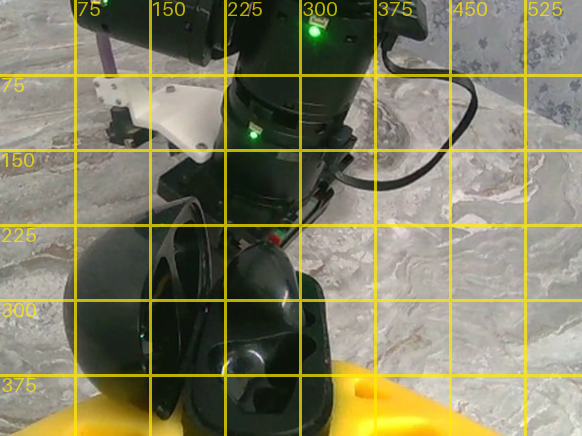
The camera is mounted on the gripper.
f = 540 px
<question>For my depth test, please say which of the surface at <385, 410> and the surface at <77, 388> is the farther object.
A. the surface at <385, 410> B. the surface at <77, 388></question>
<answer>B. the surface at <77, 388></answer>
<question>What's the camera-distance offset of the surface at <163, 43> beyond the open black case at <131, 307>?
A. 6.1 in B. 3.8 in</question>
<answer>A. 6.1 in</answer>
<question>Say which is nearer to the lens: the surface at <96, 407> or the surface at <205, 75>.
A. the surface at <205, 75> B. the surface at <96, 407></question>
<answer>B. the surface at <96, 407></answer>
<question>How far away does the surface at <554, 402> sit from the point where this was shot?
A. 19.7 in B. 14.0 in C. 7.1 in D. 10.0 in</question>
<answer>B. 14.0 in</answer>
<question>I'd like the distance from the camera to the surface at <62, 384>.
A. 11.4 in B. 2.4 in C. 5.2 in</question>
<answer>A. 11.4 in</answer>
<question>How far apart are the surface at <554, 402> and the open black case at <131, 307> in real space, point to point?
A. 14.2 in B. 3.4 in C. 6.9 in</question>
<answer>A. 14.2 in</answer>
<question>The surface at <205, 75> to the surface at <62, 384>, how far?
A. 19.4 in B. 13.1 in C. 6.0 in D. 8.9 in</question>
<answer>B. 13.1 in</answer>
